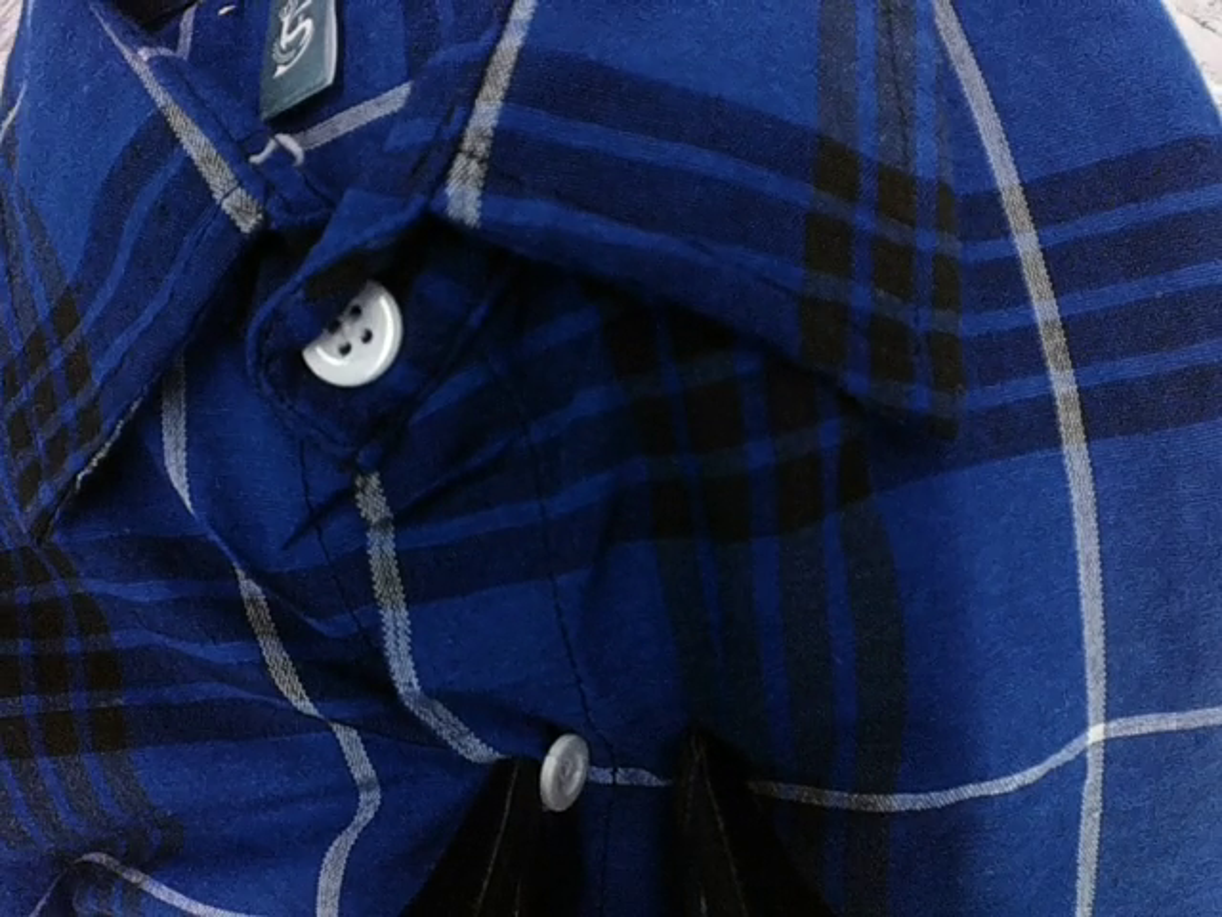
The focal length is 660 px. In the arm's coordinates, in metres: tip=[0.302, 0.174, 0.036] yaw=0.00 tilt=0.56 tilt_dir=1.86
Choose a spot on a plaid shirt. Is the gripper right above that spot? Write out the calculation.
Plaid shirt: at (791, 428)
Spot straight below the gripper: (602, 786)
Error right in the image ≈ 0.027 m
Error up in the image ≈ 0.053 m
Image right, in the arm's axes = (cos(yaw), sin(yaw)) = (cos(0.00), sin(0.00)) = (1.000, 0.000)
Image up, in the arm's axes = (-sin(yaw), cos(yaw)) = (0.000, 1.000)
Move = error right × image right + error up × image up = 0.027 × (1.000, 0.000) + 0.053 × (0.000, 1.000) = (0.027, 0.053) m
Goal = tip + move = (0.302, 0.174) + (0.027, 0.053) = (0.329, 0.227) m
Length of the move = √(0.027² + 0.053²) = 0.059 m
Lined up (within 0.02 m)? 0.059 ≥ 0.02, so no
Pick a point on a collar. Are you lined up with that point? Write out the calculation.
Collar: at (631, 172)
Spot straight below the gripper: (602, 786)
Error right in the image ≈ 0.009 m
Error up in the image ≈ 0.083 m
Image right, in the arm's axes = (cos(yaw), sin(yaw)) = (cos(0.00), sin(0.00)) = (1.000, 0.000)
Image up, in the arm's axes = (-sin(yaw), cos(yaw)) = (0.000, 1.000)
Move = error right × image right + error up × image up = 0.009 × (1.000, 0.000) + 0.083 × (0.000, 1.000) = (0.009, 0.083) m
Goal = tip + move = (0.302, 0.174) + (0.009, 0.083) = (0.311, 0.257) m
Length of the move = √(0.009² + 0.083²) = 0.083 m
Lined up (within 0.02 m)? 0.083 ≥ 0.02, so no
